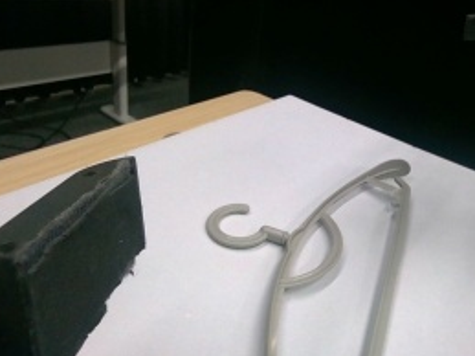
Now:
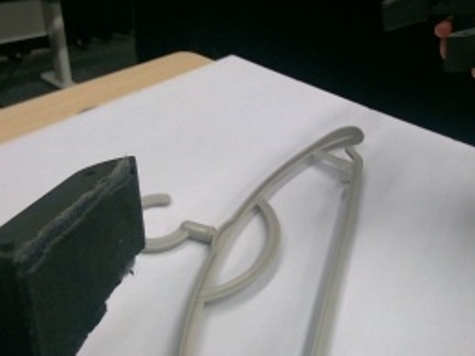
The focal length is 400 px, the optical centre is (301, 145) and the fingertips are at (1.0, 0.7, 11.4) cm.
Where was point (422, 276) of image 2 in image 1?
[466, 286]
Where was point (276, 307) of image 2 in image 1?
[341, 298]
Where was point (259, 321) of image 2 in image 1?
[329, 308]
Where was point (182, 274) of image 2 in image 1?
[263, 267]
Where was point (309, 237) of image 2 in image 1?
[365, 248]
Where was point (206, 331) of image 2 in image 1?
[285, 312]
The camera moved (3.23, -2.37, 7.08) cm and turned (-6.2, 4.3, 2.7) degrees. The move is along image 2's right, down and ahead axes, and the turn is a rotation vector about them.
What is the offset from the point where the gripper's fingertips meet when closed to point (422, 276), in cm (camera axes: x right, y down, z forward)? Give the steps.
Match in image 1: (466, 286)
Lens distortion: small
Without the rotation = (466, 286) rotated by (6.2, -4.3, -2.7) degrees = (433, 229)
Shift in y = 229 − 276 = -47 px
Pixels from centre = 229 − 145 = 84 px
Depth = (focal length × move down − pixels from centre × move ahead) / shift = (400 × (-2.37) − 84 × 7.08) / (-47) = (-948 − 594.72) / (-47) = -1542.72 / (-47) = 32.8 cm
Right of the camera = (x − centre x) × depth / focal length = (422 − 301) × 32.8 / 400 = 9.9 cm
Down from the camera = (y − centre y) × depth / focal length = (276 − 145) × 32.8 / 400 = 10.7 cm
Offset = (right, down, depth) − fingertips = (9.9, 10.7, 32.8) − (1.0, 0.7, 11.4) = (8.9, 10.0, 21.4) cm
If I closed now, would that point be between the fingertips? no
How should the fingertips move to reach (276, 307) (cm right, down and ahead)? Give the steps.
Match in image 1: (341, 298)
Lens distortion: small
Without the rotation = (341, 298) rotated by (6.2, -4.3, -2.7) degrees = (316, 248)
Shift in y = 248 − 307 = -59 px
Pixels from centre = 248 − 145 = 103 px
Depth = (focal length × move down − pixels from centre × move ahead) / shift = (400 × (-2.37) − 103 × 7.08) / (-59) = (-948 − 729.24) / (-59) = -1677.24 / (-59) = 28.4 cm
Right of the camera = (x − centre x) × depth / focal length = (276 − 301) × 28.4 / 400 = -1.8 cm
Down from the camera = (y − centre y) × depth / focal length = (307 − 145) × 28.4 / 400 = 11.5 cm
Offset = (right, down, depth) − fingertips = (-1.8, 11.5, 28.4) − (1.0, 0.7, 11.4) = (-2.8, 10.8, 17.0) cm
If I closed now, would that point be between the fingertips? no
